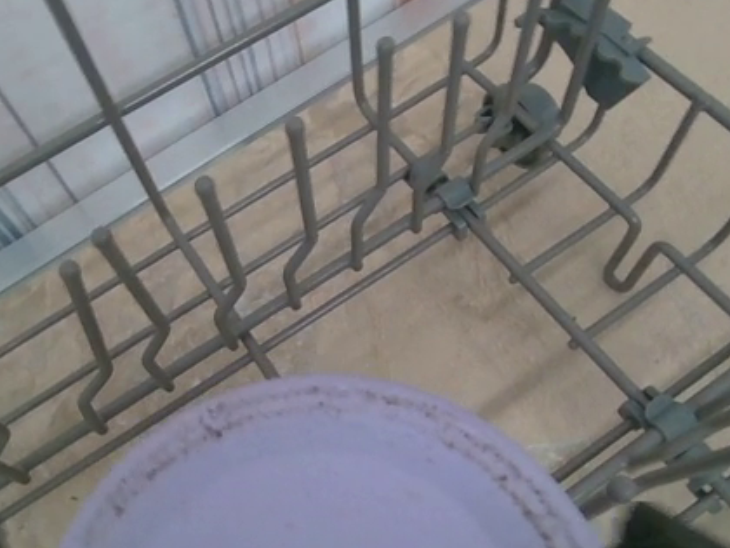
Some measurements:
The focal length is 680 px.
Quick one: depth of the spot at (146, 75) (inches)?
12.2 in
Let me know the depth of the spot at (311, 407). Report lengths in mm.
85 mm
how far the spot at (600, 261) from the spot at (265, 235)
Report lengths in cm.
13.8 cm
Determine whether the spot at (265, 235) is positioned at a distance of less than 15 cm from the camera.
No
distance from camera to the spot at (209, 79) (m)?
0.336 m
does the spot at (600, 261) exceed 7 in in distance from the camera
Yes
